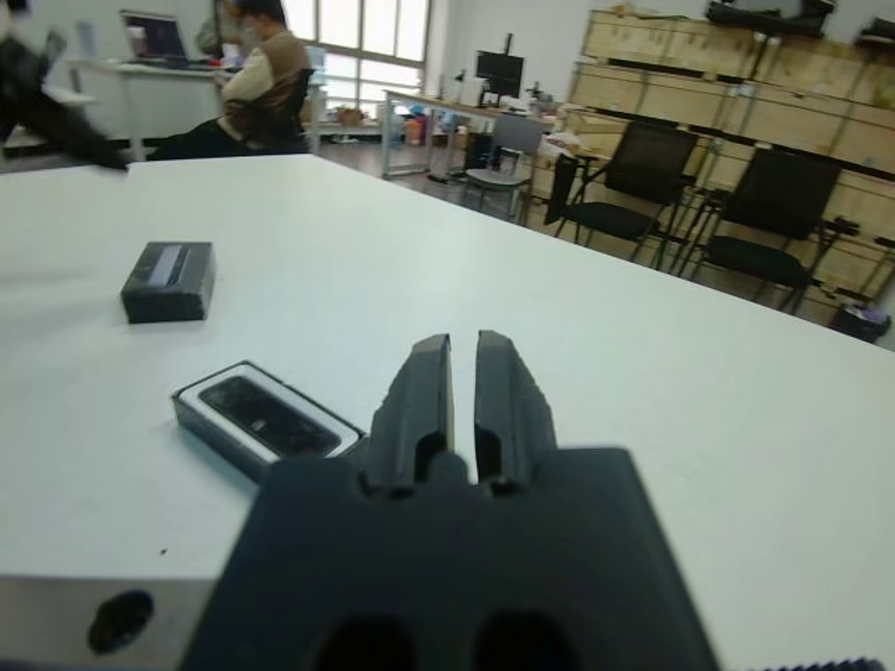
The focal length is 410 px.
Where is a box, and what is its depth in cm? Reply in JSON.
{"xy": [169, 287], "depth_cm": 32.5}
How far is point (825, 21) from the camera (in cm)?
201.5
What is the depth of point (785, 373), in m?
0.429
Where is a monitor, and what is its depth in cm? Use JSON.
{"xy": [154, 34], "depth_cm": 232.0}
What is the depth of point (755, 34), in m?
2.181
